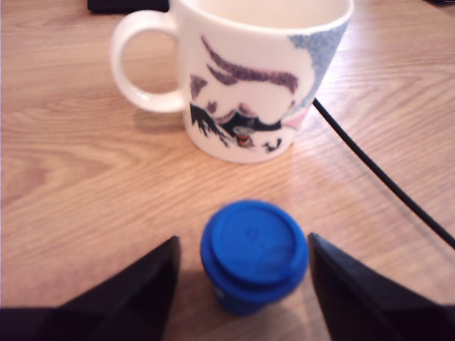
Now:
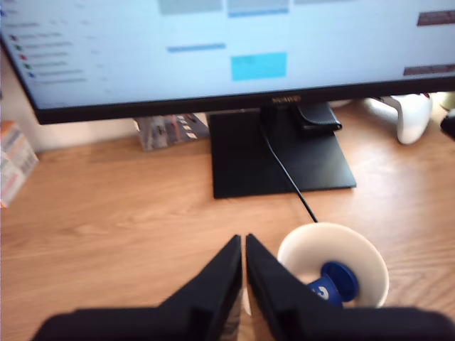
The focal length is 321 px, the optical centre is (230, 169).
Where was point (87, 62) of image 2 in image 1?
out of view
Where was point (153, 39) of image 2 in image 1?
out of view
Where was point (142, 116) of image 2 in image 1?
out of view
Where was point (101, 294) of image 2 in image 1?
out of view
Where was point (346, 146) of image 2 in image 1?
out of view
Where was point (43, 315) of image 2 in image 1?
out of view
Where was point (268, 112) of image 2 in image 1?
out of view
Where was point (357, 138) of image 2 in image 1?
out of view
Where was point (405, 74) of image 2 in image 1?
out of view
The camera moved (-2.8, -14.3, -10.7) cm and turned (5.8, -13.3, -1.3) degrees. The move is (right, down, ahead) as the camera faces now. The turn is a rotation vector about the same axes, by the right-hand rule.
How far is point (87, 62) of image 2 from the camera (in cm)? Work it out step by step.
In image 1: out of view, so can't triangulate
Depth by eye ≈ 32.3 cm
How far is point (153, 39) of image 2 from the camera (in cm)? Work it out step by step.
In image 1: out of view, so can't triangulate
Depth by eye ≈ 31.1 cm
